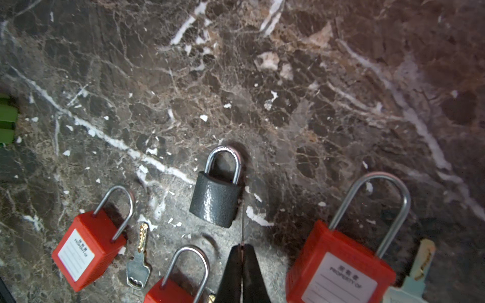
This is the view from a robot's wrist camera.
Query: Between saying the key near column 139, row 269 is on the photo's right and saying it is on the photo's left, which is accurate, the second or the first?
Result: The second.
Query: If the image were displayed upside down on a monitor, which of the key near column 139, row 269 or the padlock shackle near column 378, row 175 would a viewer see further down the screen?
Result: The padlock shackle.
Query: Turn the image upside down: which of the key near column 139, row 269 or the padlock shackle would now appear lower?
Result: The padlock shackle.
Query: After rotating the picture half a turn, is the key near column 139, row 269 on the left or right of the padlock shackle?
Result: Right.
